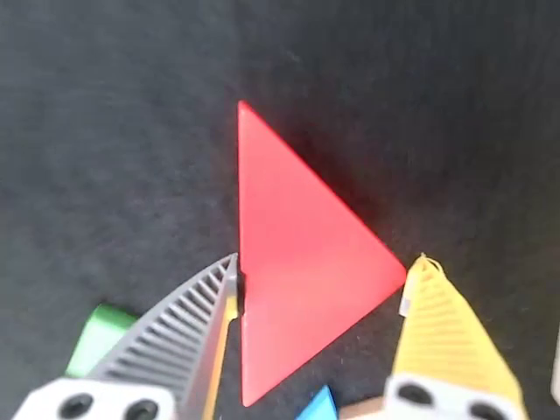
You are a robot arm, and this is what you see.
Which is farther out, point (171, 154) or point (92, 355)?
point (92, 355)
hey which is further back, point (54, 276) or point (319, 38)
point (54, 276)
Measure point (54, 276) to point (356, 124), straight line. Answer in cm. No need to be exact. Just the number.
12
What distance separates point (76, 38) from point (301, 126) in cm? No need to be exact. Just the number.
6
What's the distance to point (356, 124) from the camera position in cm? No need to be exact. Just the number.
12
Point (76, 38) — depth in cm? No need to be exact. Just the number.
10
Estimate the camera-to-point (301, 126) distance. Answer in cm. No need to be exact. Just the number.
12
